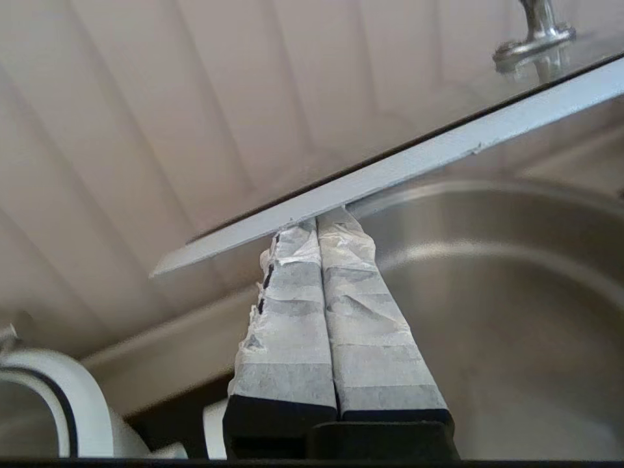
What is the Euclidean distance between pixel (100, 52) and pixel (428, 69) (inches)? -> about 12.4 in
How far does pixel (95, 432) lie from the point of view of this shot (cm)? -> about 28.6 cm
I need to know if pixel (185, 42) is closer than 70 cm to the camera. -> yes
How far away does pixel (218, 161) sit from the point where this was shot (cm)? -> about 43.5 cm
